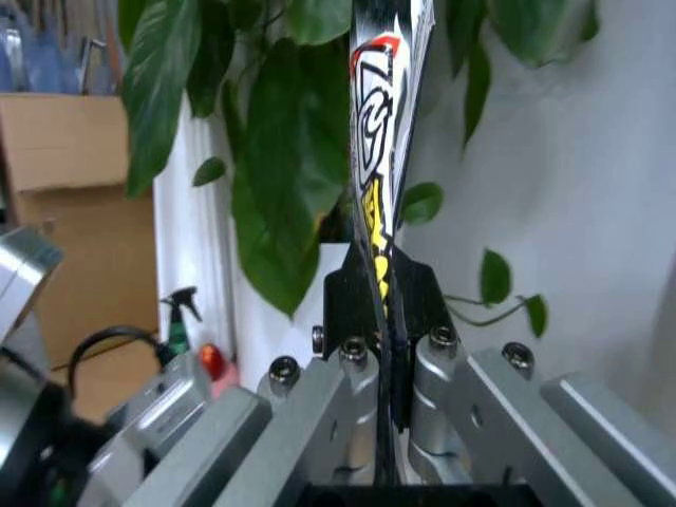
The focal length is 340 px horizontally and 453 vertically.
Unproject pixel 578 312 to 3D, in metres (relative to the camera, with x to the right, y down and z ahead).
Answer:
(0.533, 0.090, 0.746)

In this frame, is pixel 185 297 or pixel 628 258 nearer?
pixel 628 258

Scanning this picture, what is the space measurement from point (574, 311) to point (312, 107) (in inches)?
27.02

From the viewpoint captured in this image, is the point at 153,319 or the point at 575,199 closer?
the point at 575,199

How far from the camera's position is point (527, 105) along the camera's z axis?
0.76m

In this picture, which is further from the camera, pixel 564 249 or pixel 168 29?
pixel 564 249

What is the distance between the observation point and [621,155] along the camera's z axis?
658mm

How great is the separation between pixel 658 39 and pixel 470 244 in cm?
45.4

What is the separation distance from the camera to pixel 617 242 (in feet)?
2.24

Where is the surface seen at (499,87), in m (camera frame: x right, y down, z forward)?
(0.381, -0.297, 0.792)

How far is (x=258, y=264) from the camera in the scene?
50.0 cm

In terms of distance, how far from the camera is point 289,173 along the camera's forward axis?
0.43 metres

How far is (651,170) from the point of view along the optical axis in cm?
63.1

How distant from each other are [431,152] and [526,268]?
33.2 cm

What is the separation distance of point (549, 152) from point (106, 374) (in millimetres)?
1202

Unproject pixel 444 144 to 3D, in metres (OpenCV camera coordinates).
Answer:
(0.291, -0.227, 0.916)

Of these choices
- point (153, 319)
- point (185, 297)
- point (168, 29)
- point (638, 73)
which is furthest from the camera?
point (153, 319)

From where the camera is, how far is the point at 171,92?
41.5 centimetres

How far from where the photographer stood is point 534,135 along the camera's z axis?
76.1cm

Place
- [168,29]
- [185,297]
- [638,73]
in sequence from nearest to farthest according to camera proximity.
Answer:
[168,29] → [638,73] → [185,297]

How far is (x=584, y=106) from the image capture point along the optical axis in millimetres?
689

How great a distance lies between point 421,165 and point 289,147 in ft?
2.05

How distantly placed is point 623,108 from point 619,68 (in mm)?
57
